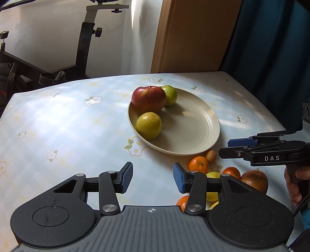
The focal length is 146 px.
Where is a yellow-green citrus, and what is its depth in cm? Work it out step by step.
Position in the image: (148, 125)
Edges: (139, 116), (158, 135)
Apparent span = sqrt((158 - 139)^2 + (135 - 116)^2) = 27 px
True span ≈ 4.6 cm
Depth = focal length * true span / apparent span = 146 * 4.6 / 27 = 24.9 cm
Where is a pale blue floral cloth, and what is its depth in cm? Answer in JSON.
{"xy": [68, 126], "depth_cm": 26.3}
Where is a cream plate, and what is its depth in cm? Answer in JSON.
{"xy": [193, 126], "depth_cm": 31.0}
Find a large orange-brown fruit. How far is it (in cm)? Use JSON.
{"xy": [255, 180], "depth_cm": 18.3}
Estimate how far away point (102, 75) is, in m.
1.00
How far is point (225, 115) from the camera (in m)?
0.36
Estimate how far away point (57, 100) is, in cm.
30.7
